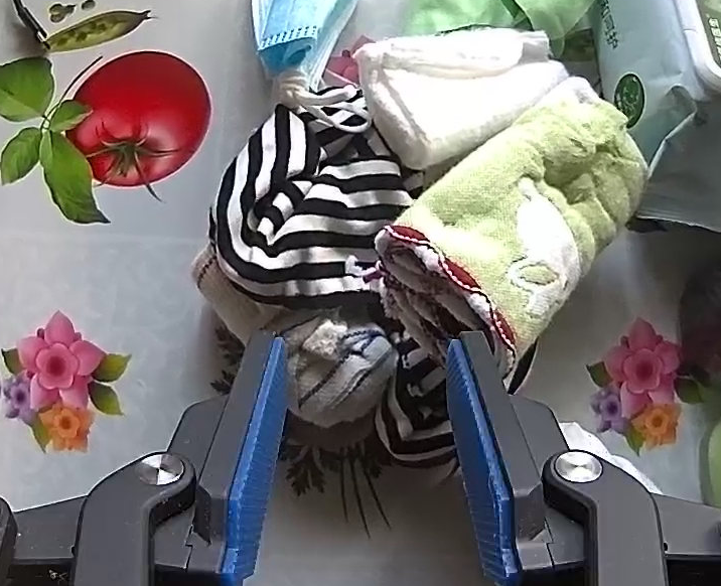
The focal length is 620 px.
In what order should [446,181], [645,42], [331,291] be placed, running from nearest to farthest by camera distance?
1. [446,181]
2. [331,291]
3. [645,42]

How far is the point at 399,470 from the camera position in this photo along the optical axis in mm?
237

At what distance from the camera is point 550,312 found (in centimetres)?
18.3

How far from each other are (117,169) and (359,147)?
0.11 m

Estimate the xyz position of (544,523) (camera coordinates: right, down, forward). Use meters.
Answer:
(0.024, 0.032, 0.077)

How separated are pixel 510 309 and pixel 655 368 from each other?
0.12 m

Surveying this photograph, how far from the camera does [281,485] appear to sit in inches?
9.17

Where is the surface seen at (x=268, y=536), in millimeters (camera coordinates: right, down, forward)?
(-36, 97, 229)

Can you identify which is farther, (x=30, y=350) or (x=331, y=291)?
(x=30, y=350)

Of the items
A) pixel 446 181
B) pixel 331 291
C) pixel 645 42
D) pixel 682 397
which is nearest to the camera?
pixel 446 181

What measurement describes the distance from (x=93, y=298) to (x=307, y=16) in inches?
5.64

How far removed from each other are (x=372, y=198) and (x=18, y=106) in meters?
0.18

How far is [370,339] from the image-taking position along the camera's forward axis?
211 mm

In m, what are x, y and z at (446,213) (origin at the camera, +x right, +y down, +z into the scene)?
(0.025, -0.023, 0.177)

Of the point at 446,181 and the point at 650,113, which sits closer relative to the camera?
the point at 446,181

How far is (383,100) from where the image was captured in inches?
8.11

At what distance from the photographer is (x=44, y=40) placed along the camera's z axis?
252mm

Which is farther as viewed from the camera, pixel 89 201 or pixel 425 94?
pixel 89 201

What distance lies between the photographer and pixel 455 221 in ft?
0.58

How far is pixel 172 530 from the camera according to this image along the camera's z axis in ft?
0.26

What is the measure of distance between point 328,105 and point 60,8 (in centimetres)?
16.4

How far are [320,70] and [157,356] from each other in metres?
0.13

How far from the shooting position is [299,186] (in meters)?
0.20
